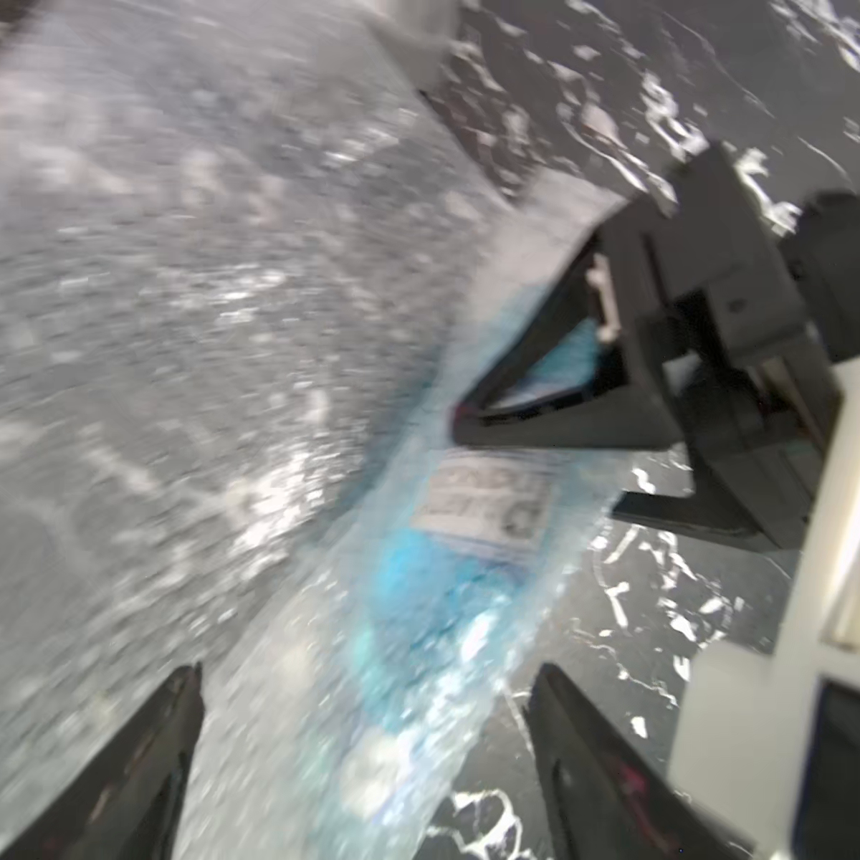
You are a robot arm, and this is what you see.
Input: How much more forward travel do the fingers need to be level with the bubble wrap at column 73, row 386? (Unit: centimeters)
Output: 10.1 cm along the approach axis.
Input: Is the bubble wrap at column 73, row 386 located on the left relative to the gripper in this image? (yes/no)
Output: yes
